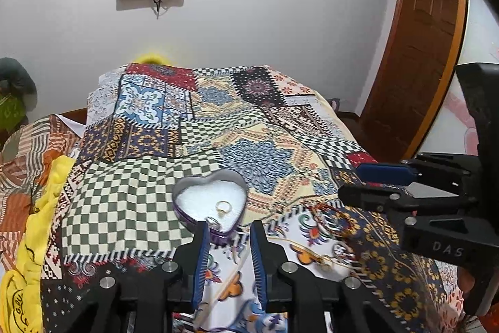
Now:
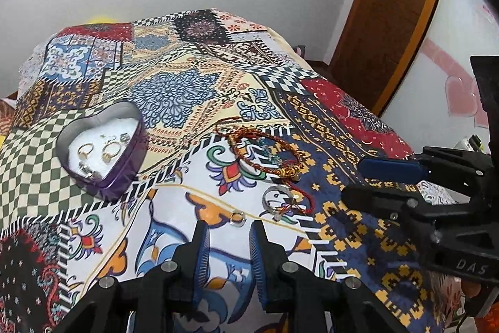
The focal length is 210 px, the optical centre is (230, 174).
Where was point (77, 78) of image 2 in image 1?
[155, 122]
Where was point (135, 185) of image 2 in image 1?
[240, 235]
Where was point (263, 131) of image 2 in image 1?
[329, 204]
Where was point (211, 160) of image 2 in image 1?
[301, 224]
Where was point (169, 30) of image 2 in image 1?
[229, 84]
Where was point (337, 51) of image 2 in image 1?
[368, 104]
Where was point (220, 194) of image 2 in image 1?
[309, 246]
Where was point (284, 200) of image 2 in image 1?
[342, 250]
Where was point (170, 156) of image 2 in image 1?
[268, 217]
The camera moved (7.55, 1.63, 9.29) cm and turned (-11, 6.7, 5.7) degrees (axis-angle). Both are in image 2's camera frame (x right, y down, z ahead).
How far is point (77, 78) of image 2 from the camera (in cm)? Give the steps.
In image 1: (155, 122)
Lens distortion: too large to triangulate
Depth by eye ≈ 31.5 cm
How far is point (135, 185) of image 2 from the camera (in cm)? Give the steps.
In image 1: (240, 235)
Lens distortion: too large to triangulate
Depth by eye ≈ 18.0 cm
